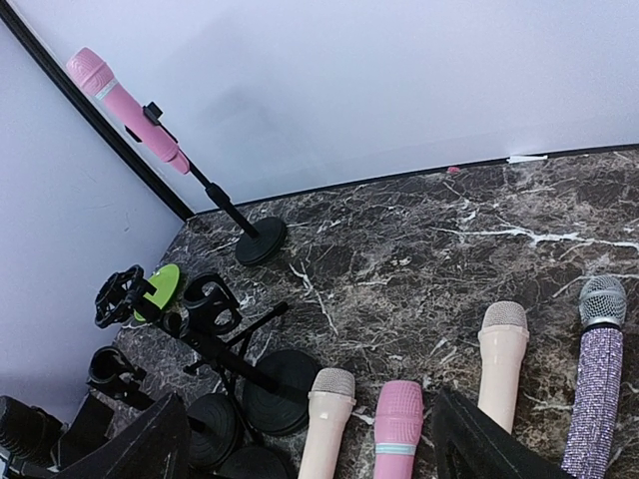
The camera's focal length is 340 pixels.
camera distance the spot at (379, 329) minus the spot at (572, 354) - 14.1 centimetres
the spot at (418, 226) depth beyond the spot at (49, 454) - 20.9 centimetres
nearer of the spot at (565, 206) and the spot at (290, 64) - The spot at (565, 206)
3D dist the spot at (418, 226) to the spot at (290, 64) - 30.9 centimetres
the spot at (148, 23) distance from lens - 47.8 centimetres
